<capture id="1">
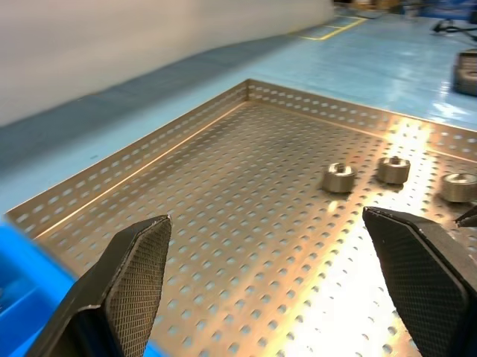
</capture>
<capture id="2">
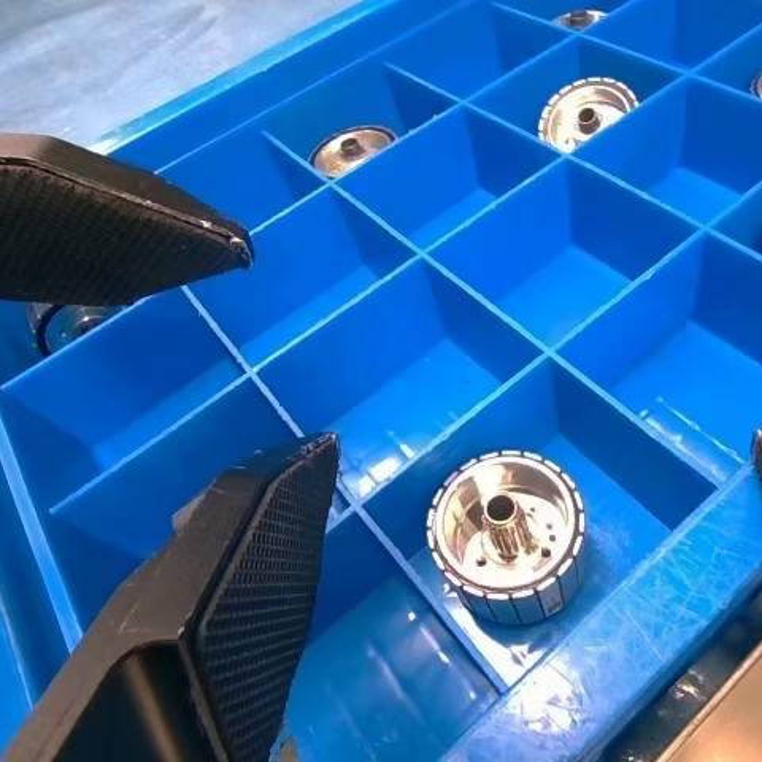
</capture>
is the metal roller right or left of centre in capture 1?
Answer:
Right
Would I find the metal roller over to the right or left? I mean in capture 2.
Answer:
Right
